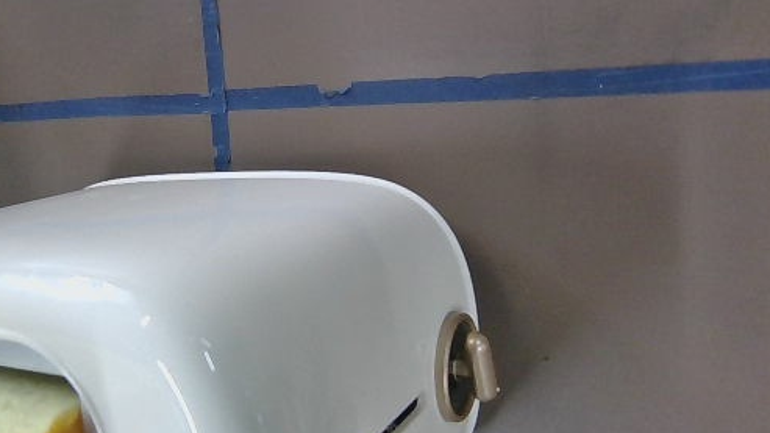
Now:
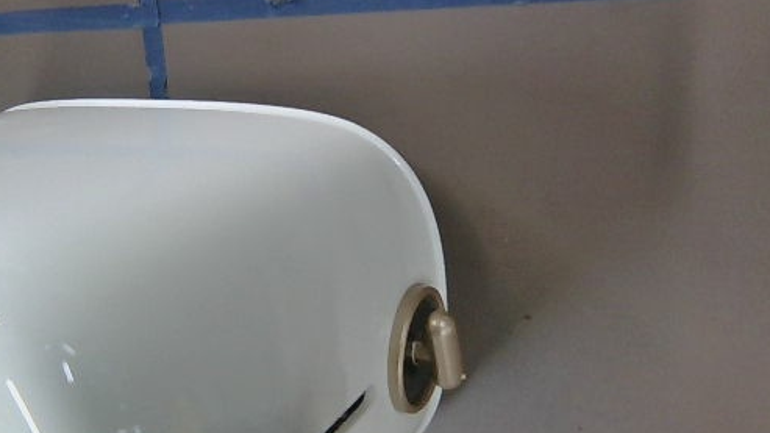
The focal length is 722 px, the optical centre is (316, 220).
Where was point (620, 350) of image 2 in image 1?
[626, 386]
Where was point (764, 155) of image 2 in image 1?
[736, 219]
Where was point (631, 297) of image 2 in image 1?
[634, 339]
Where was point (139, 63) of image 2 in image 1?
[207, 143]
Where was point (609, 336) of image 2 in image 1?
[617, 374]
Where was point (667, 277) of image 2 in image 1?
[663, 321]
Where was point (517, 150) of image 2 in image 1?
[534, 216]
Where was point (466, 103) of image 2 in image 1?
[491, 178]
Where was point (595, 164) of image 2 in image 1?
[600, 228]
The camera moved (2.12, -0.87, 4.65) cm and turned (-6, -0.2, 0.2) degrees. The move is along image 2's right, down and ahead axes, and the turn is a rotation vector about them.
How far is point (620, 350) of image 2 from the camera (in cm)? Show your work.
Same point in image 1: (626, 386)
Lens distortion: small
Without the rotation = (626, 386) rotated by (6, 0.2, -0.2) degrees = (624, 307)
Parallax in y = 307 − 350 = -43 px
Pixels from centre = 307 − 220 = 87 px
Depth = (focal length × move down − pixels from centre × move ahead) / parallax = (722 × (-0.87) − 87 × 4.65) / (-43) = (-628.14 − 404.55) / (-43) = -1032.69 / (-43) = 24.0 cm
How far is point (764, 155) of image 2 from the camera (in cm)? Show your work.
Same point in image 1: (736, 219)
Lens distortion: small
Without the rotation = (736, 219) rotated by (6, 0.2, -0.2) degrees = (742, 142)
Parallax in x = 742 − 764 = -22 px
Pixels from centre = 742 − 316 = 426 px
Depth = (focal length × move right − pixels from centre × move ahead) / parallax = (722 × 2.12 − 426 × 4.65) / (-22) = (1530.64 − 1980.9) / (-22) = -450.26 / (-22) = 20.5 cm
